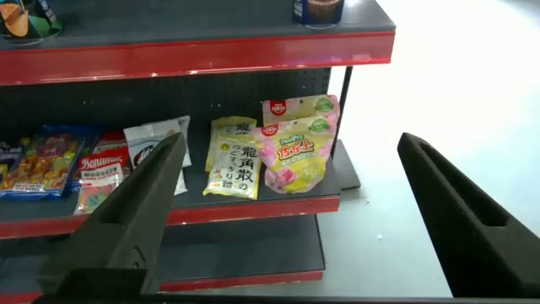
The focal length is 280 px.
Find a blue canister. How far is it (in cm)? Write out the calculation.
Position in the image: (317, 13)
Opposite edges: (293, 14), (342, 14)
Size in the image = 342 - 293 = 49 px
Actual size ≈ 6.3 cm
Distance from the camera = focal length * actual size / size in the image = 280 * 6.3 / 49 = 36.0 cm
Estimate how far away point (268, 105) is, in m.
0.620
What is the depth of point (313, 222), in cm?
109.3
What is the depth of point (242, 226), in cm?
108.3
